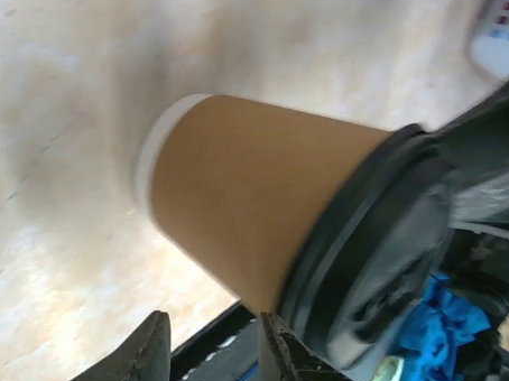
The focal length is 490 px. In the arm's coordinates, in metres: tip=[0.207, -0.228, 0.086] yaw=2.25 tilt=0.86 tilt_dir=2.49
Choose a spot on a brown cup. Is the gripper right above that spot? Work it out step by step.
Brown cup: at (246, 166)
Where the gripper would land: (70, 230)
Gap right in the picture ~ 0.037 m
Gap up in the picture ~ 0.032 m
Picture right, in the arm's axes = (cos(yaw), sin(yaw)) = (cos(2.25), sin(2.25)) = (-0.628, 0.778)
Picture up, in the arm's axes = (-sin(yaw), cos(yaw)) = (-0.778, -0.628)
Move = gap right * picture right + gap up * picture up = 0.037 * (-0.628, 0.778) + 0.032 * (-0.778, -0.628) = (-0.048, 0.009) m
Goal = tip + move = (0.207, -0.228) + (-0.048, 0.009) = (0.159, -0.219) m
Length of the move = sqrt((-0.048)**2 + 0.009**2) = 0.049 m
Lined up (within 0.02 m)? 0.049 >= 0.02, so no
